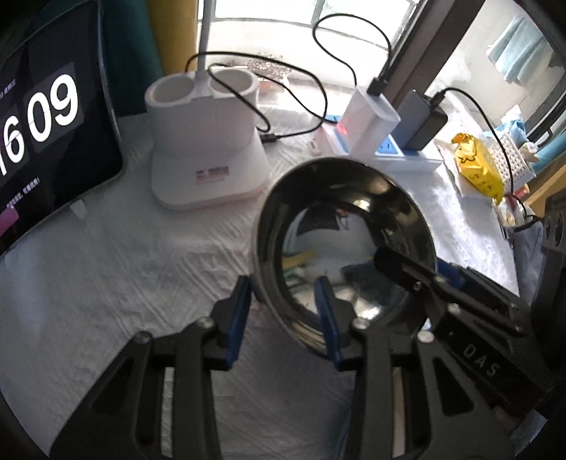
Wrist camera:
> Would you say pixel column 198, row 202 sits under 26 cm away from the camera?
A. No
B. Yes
B
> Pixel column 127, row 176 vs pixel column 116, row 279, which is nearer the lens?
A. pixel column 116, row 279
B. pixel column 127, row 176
A
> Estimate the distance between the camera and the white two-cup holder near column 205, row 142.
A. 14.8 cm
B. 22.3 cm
A
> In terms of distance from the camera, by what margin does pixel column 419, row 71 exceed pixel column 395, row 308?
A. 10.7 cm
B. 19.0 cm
A
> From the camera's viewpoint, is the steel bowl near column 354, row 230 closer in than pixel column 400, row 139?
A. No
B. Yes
B
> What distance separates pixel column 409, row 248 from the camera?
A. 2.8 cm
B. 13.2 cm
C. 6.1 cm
B
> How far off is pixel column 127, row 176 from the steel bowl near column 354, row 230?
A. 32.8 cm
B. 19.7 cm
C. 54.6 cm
B
